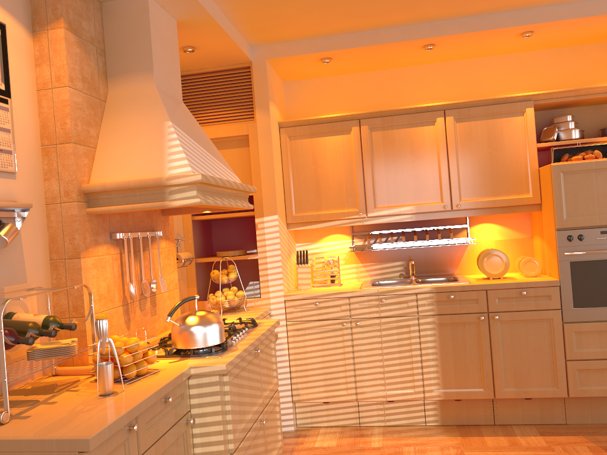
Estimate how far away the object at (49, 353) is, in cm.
202.2
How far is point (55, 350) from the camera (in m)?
2.02
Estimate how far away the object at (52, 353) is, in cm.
202.2
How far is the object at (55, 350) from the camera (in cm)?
202.2
